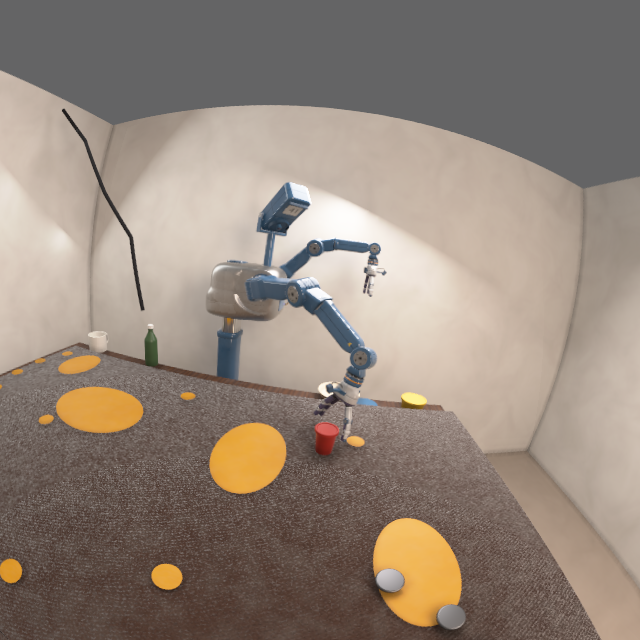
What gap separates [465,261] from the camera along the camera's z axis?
1659 mm

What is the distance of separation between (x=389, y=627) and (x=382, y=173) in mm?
1951

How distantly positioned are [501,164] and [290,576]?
2.33 meters

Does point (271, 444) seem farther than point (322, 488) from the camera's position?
Yes

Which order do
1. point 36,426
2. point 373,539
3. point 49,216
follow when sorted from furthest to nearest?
1. point 49,216
2. point 36,426
3. point 373,539

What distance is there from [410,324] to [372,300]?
29.4 centimetres

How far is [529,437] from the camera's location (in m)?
1.90

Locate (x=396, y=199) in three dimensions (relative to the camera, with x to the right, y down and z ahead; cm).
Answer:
(47.2, -74.3, 160.8)

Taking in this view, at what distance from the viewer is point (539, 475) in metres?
1.56

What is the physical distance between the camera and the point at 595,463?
3.661 ft

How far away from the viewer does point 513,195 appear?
154.3cm

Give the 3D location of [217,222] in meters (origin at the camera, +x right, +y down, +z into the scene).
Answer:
(-0.660, -0.628, 1.681)

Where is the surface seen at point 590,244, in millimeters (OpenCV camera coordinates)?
(2121, -592, 1458)

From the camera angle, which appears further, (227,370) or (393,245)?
(393,245)

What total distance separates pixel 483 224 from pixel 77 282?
3.01 m

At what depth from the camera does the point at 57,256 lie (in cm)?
139.3

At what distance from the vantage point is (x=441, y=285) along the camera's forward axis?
1698 mm

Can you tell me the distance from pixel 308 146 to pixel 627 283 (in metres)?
2.35

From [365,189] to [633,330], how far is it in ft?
6.67

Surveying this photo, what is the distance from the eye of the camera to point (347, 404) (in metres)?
0.82

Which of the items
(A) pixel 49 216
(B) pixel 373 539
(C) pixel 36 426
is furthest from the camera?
(A) pixel 49 216

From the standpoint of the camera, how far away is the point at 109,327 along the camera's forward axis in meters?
1.86
